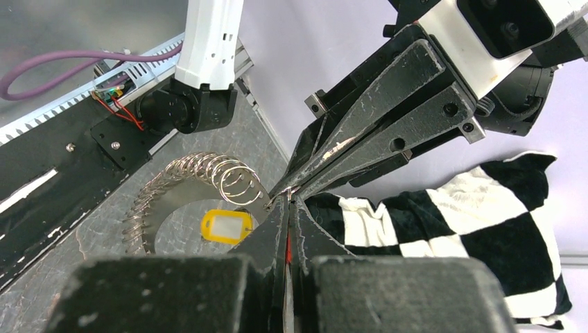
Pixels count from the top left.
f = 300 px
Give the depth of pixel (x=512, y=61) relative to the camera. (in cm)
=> That's 15.4 centimetres.
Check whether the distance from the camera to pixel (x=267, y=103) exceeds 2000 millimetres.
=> No
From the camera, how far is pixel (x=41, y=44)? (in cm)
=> I'd say 36.5 centimetres.
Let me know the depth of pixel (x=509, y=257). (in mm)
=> Close to 599 millimetres.
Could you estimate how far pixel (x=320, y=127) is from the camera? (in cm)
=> Around 21.5 centimetres.
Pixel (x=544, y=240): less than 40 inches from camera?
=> Yes
